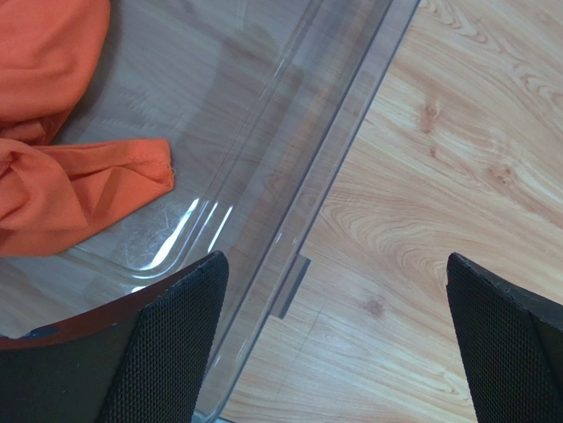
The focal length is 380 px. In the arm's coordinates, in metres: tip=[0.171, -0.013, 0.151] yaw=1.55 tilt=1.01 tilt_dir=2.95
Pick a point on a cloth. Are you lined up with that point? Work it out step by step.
Cloth: at (44, 192)
Spot straight below the gripper: (313, 262)
Gap right in the picture ≈ -0.137 m
Gap up in the picture ≈ 0.034 m
Picture right, in the arm's axes = (cos(yaw), sin(yaw)) = (cos(1.55), sin(1.55)) = (0.021, 1.000)
Picture up, in the arm's axes = (-sin(yaw), cos(yaw)) = (-1.000, 0.021)
Move = gap right × picture right + gap up × picture up = -0.137 × (0.021, 1.000) + 0.034 × (-1.000, 0.021) = (-0.037, -0.136) m
Goal = tip + move = (0.171, -0.013) + (-0.037, -0.136) = (0.134, -0.149) m
Distance to move = √((-0.037)² + (-0.136)²) = 0.141 m
Lined up (within 0.02 m)? 0.141 ≥ 0.02, so no
